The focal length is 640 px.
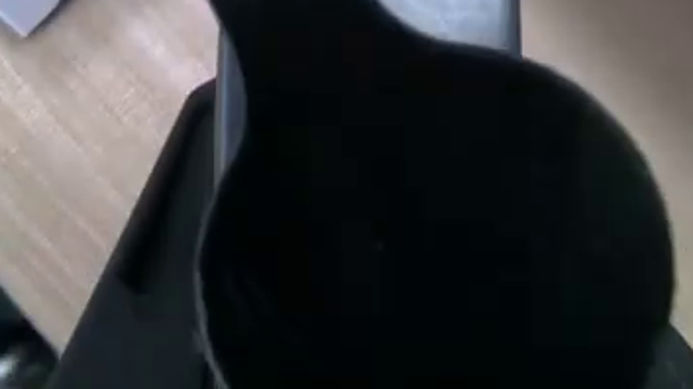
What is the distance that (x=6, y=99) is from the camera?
281 mm

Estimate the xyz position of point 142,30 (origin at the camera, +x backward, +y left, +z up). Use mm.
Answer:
(-288, 96, 77)

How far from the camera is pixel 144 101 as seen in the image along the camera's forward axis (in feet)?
0.94

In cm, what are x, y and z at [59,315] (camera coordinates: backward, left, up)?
(-28.5, 13.1, -5.5)

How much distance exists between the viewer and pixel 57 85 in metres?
0.28

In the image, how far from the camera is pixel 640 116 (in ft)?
1.03

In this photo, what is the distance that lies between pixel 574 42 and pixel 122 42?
0.21m

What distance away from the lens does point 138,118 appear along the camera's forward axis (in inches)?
11.31

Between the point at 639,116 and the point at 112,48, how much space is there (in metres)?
0.25

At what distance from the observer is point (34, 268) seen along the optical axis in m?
0.28

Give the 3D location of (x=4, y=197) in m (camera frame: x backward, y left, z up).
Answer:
(-0.281, 0.158, -0.002)

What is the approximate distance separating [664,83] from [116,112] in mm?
260

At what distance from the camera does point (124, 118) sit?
287mm

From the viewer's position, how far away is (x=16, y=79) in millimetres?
281

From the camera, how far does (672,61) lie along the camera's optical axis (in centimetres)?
31.8
